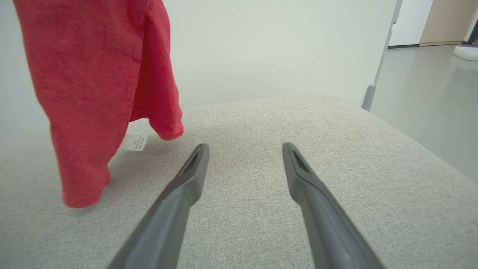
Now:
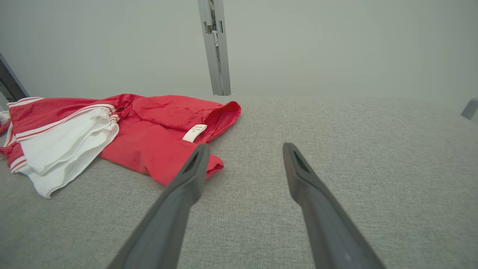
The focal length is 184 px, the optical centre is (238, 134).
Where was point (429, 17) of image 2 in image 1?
[321, 26]
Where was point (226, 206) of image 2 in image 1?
[149, 203]
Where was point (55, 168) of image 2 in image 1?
out of view
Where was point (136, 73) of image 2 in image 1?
hidden
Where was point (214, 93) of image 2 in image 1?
hidden
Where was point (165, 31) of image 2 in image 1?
hidden
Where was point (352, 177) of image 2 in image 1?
[251, 160]
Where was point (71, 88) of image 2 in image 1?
out of view
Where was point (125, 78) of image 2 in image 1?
hidden
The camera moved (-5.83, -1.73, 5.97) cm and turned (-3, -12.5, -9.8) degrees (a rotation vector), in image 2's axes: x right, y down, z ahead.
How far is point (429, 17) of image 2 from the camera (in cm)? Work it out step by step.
Match in image 1: (321, 26)
Lens distortion: too large to triangulate
Depth ≈ 52.8 cm
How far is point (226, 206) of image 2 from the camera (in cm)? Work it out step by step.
Match in image 1: (149, 203)
Lens distortion: small
With the camera's turn undone = (149, 203) rotated by (3, 12.5, 9.8) degrees = (187, 176)
Parallax in x = 187 - 226 = -39 px
Pixels from centre = 187 - 238 = -51 px
Depth = (focal length * move right - pixels from centre * move ahead) / parallax = (184 * (-5.83) - (-51) * 5.97) / (-39) = (-1072.72 - (-304.47)) / (-39) = -768.25 / (-39) = 19.7 cm
